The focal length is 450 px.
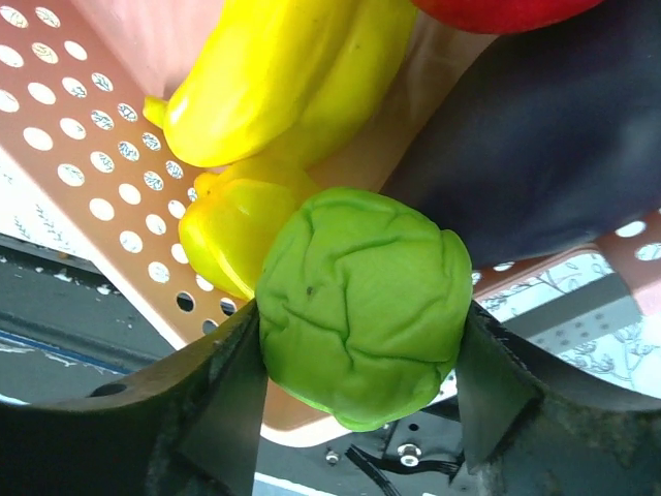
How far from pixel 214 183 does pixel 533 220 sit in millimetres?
108

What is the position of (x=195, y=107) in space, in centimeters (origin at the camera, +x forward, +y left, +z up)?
(14.5, 4.2, 4.4)

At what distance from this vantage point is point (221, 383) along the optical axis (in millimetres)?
89

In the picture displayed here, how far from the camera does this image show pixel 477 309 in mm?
122

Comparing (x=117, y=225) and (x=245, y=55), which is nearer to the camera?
(x=245, y=55)

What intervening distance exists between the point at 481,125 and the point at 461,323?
6.0cm

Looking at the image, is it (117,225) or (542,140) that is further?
(117,225)

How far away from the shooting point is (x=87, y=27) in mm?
195

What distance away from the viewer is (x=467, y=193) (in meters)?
0.137

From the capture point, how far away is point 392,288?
0.112 meters

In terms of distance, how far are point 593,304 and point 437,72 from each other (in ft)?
0.352

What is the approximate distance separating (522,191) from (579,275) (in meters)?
0.038

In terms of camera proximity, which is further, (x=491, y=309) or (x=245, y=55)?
(x=491, y=309)

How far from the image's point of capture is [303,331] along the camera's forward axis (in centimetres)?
11.5

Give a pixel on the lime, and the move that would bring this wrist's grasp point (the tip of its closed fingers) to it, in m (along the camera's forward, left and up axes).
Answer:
(365, 300), offset (-0.037, 0.002, 0.007)

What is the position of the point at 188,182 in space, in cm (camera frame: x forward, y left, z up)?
(20.0, 6.1, 2.9)

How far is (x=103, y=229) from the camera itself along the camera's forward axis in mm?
161

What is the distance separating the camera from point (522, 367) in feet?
0.270
